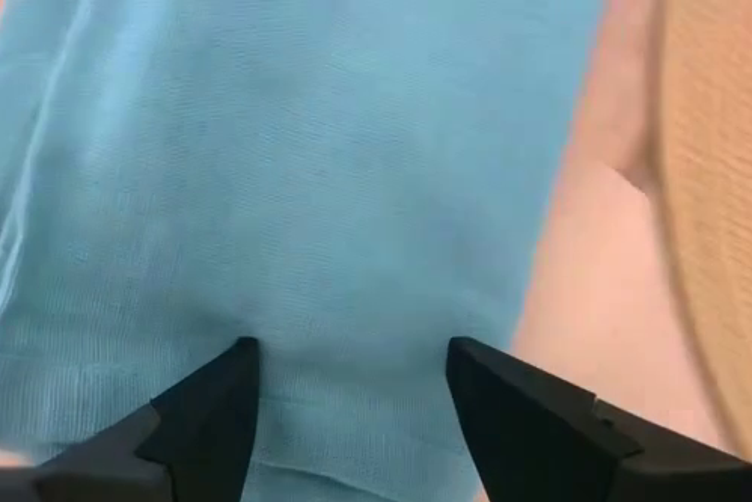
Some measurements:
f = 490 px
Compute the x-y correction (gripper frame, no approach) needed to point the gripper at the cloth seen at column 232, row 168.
left 28 millimetres, up 41 millimetres
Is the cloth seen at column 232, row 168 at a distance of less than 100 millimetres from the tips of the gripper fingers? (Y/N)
Y
